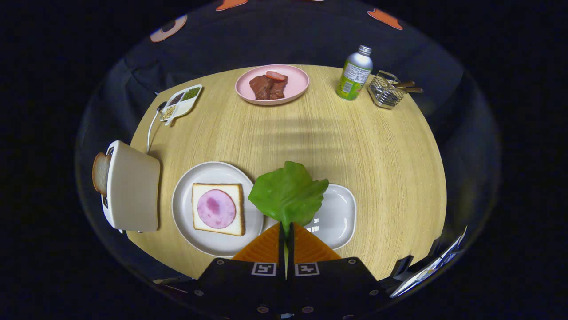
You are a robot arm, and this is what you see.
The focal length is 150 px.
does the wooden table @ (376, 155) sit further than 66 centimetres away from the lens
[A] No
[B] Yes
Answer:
A
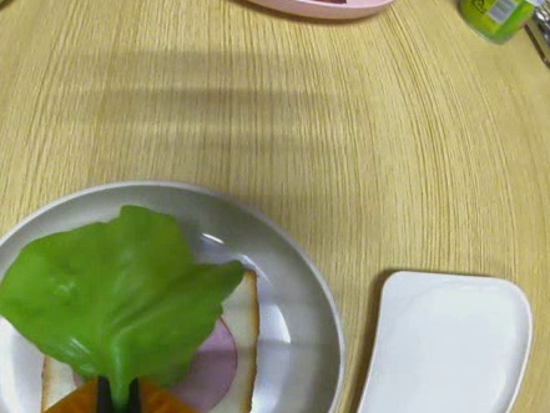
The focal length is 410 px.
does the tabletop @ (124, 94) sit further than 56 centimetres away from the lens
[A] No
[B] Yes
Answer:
A
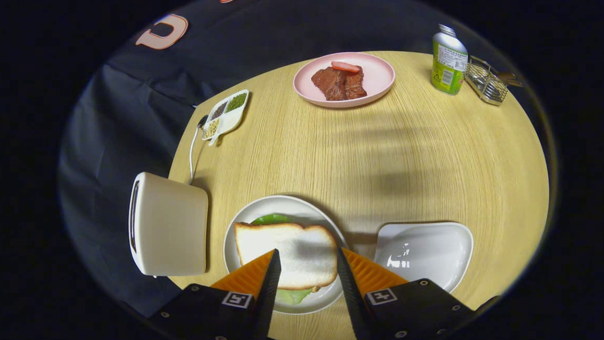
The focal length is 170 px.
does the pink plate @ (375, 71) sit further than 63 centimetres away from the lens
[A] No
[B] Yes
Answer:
A
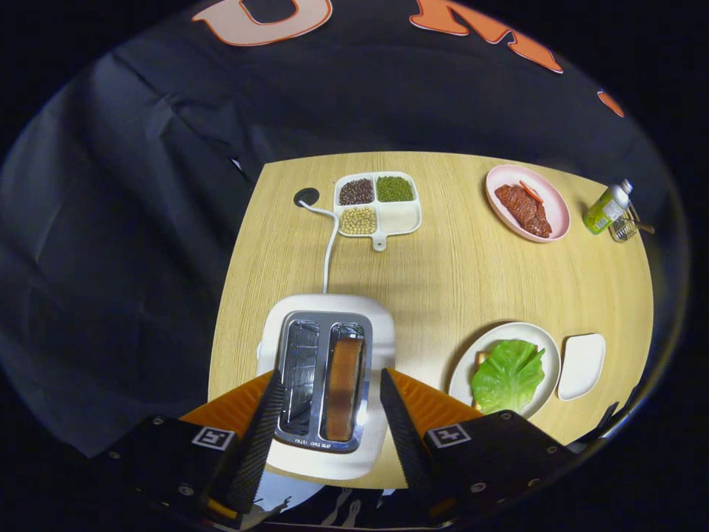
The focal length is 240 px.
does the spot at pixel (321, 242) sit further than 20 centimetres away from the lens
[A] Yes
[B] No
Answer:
A
